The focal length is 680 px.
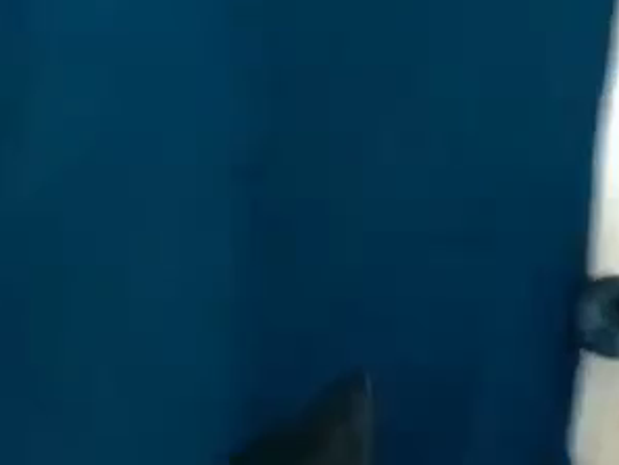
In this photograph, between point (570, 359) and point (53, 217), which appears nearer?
point (570, 359)

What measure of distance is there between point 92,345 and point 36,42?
0.058 metres

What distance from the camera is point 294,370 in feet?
0.416

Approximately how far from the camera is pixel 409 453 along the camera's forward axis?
4.72 inches

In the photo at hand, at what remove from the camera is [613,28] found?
0.117 metres

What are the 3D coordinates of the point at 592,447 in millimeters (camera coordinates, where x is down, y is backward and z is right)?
(40, -116, 52)

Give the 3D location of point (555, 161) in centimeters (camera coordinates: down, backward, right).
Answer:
(-1.3, -11.7, 4.4)

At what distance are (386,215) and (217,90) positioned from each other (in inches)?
1.52

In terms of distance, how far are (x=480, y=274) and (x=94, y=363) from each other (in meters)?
0.076

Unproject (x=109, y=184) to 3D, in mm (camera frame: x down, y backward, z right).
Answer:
(-9, -136, -36)

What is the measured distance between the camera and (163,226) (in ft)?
0.438

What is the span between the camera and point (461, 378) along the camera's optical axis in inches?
4.66

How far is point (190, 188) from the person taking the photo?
132mm

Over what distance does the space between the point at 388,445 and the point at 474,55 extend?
0.073 meters

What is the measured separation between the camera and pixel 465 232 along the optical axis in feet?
0.394

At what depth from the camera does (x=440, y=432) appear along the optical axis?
0.119m

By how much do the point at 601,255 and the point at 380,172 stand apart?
0.143 feet

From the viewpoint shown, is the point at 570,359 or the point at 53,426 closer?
the point at 570,359

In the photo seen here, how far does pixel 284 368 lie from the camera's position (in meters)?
0.127

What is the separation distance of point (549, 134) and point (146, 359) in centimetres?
8.6
